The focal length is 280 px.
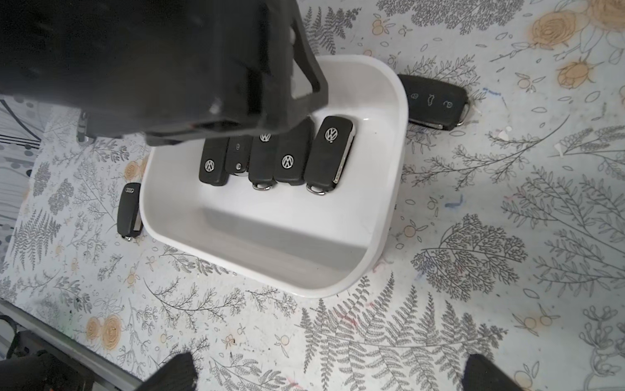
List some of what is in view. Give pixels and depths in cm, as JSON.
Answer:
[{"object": "grey fern-printed table cover", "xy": [495, 263], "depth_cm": 19.0}]

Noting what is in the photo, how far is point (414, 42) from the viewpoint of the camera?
0.259 meters

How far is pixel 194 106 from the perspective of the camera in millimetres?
112

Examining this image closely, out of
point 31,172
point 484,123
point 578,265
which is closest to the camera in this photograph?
point 578,265

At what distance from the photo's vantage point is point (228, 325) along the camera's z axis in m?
0.281

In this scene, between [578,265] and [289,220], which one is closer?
[578,265]

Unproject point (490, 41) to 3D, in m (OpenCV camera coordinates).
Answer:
(0.146, -0.117, 0.227)

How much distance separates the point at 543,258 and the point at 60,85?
260mm

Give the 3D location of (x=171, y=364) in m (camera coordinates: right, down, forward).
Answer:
(-0.043, 0.048, 0.085)

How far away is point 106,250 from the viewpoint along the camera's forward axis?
15.89 inches

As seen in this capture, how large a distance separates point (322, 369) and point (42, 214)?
560 mm

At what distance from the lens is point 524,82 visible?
0.684ft

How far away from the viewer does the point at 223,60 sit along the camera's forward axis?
0.104m

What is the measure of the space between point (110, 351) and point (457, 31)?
1.647 ft

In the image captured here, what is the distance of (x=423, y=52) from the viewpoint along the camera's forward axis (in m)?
0.253

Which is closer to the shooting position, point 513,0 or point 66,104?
point 66,104

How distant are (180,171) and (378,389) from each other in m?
0.272

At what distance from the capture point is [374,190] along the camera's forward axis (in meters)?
0.243
